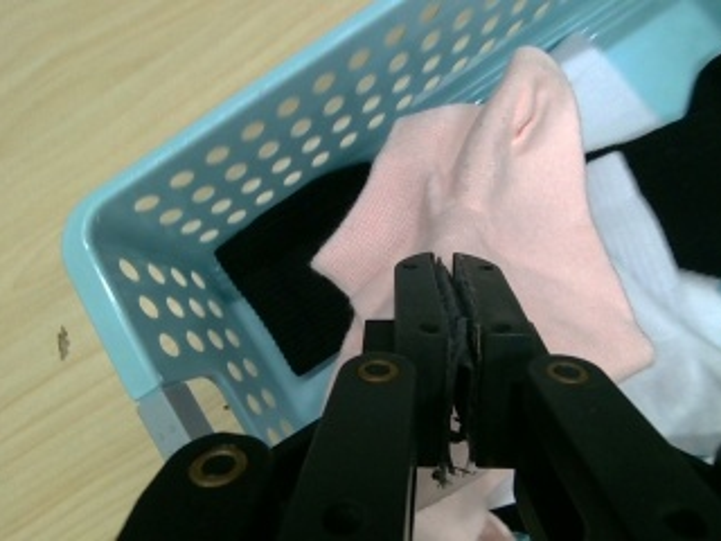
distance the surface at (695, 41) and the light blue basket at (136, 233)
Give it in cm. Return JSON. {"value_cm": 26.3}
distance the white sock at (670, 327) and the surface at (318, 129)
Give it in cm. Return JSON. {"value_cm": 15.7}
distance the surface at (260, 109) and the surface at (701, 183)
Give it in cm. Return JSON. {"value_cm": 17.6}
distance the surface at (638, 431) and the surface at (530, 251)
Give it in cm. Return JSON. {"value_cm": 9.1}
